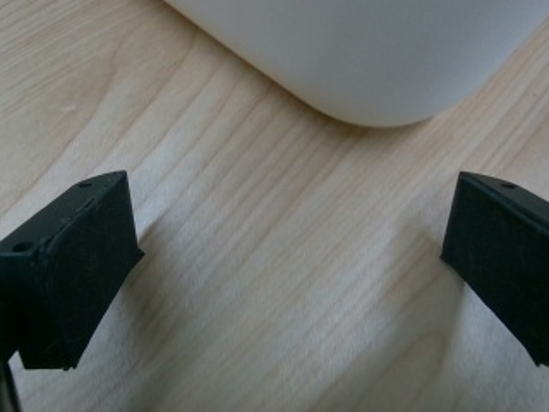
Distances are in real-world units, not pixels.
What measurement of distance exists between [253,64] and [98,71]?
0.053m

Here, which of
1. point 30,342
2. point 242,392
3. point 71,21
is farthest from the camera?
point 71,21

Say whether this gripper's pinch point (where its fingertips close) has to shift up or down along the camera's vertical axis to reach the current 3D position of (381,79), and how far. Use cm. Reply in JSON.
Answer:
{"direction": "up", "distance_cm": 2.8}

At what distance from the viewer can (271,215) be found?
4.22 inches

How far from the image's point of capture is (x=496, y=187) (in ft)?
0.265

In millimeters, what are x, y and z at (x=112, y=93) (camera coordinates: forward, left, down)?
(121, 53, -37)

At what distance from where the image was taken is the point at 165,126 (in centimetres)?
11.7

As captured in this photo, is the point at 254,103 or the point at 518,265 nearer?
the point at 518,265

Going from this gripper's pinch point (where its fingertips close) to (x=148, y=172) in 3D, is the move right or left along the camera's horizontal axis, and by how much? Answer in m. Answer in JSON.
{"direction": "left", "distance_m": 0.041}

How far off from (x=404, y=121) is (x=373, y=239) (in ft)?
0.116

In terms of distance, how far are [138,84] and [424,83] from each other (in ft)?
0.291

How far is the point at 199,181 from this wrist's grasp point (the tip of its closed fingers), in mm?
25

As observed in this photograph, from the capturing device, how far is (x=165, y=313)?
0.096 meters

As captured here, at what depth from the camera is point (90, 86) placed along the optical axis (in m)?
0.122

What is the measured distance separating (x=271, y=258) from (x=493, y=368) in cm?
6.2

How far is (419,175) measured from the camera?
0.113 m

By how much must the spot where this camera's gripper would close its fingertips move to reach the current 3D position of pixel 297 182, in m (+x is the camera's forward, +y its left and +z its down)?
(0.003, -0.004, -0.002)

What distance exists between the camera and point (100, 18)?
0.437ft

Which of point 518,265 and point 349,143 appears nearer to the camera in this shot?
point 518,265

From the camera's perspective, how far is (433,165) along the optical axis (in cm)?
11.5

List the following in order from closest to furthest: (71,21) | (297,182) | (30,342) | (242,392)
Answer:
(30,342), (242,392), (297,182), (71,21)

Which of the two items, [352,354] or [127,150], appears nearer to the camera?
[352,354]

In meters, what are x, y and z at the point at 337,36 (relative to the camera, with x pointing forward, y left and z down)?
(0.089, -0.015, -0.040)

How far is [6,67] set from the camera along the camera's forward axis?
12.4 centimetres

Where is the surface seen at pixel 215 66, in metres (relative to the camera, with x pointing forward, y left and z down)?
(0.127, 0.020, -0.048)
